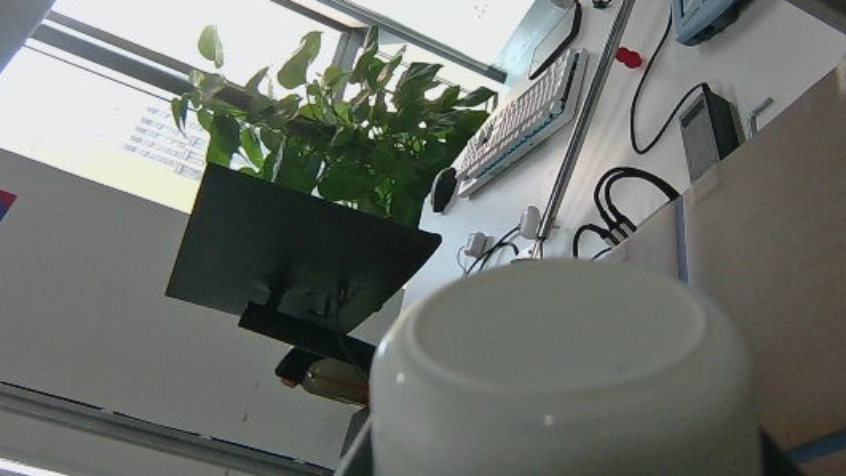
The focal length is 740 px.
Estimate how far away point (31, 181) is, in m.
2.433
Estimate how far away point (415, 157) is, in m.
2.980
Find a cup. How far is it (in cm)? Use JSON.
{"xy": [564, 403], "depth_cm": 11.0}
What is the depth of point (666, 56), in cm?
91.0
